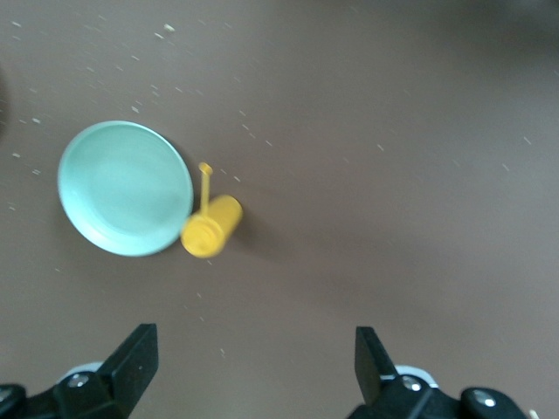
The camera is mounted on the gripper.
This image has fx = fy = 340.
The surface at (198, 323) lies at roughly 56.0 centimetres from the camera.
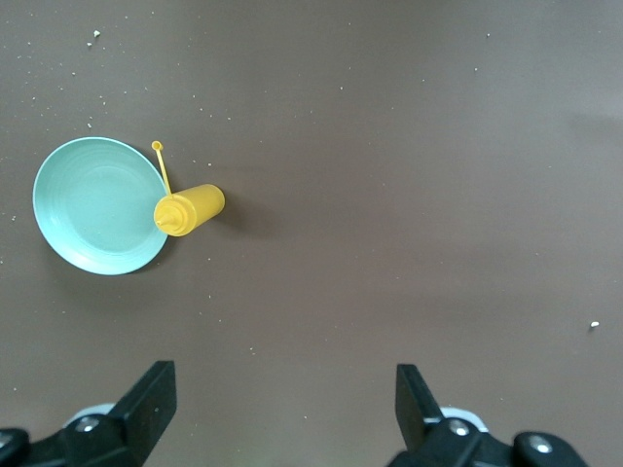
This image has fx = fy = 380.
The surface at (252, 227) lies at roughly 55.9 centimetres from the camera.
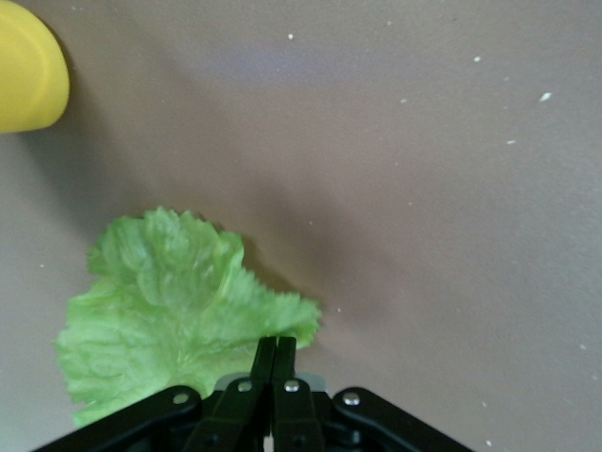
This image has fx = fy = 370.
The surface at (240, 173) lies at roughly 14.3 centimetres from the camera.
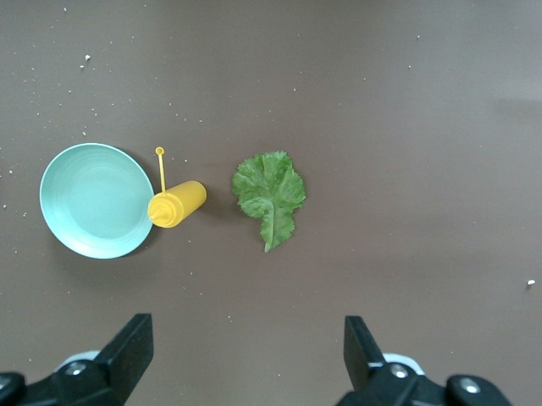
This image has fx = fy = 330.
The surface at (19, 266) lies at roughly 59.9 centimetres from the camera.
